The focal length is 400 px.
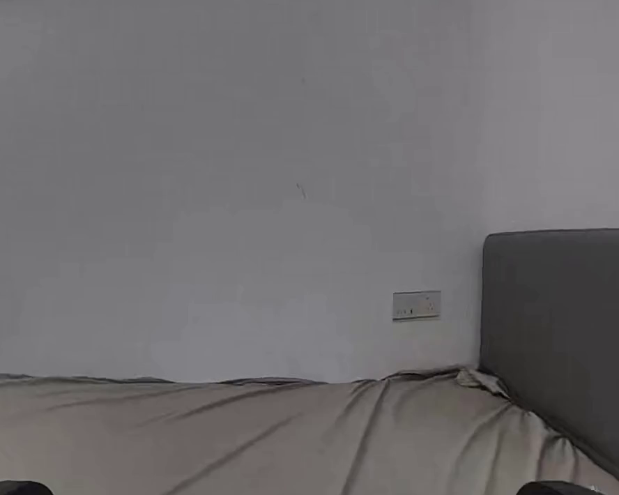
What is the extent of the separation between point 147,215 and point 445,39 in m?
1.257

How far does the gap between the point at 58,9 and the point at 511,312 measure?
2018mm

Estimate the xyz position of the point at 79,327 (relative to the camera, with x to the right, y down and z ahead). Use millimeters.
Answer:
(-840, 272, 1263)

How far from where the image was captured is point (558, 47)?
36.07 inches

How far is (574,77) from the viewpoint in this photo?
87.6 centimetres

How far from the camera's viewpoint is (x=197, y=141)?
4.223ft

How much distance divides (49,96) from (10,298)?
0.800m

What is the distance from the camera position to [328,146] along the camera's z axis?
131.2 centimetres

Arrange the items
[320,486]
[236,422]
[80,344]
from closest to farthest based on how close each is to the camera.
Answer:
[320,486] < [236,422] < [80,344]

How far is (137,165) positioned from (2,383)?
977 millimetres

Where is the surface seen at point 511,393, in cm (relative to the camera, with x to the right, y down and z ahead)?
(62.8, 42.6, 105.9)

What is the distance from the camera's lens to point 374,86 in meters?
1.317

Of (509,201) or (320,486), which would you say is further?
(509,201)

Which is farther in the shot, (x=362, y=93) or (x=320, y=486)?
(x=362, y=93)

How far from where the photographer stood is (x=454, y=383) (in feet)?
4.013

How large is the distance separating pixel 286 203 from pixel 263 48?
566mm

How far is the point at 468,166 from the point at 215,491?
1.265 m

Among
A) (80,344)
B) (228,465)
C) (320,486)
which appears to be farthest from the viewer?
(80,344)

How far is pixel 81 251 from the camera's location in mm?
1264

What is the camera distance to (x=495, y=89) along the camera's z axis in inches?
52.53

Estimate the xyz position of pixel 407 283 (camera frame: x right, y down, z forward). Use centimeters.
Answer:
(33.7, 11.8, 133.4)

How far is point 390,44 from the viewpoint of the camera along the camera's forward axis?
131.7 cm

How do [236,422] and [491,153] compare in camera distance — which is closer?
[236,422]
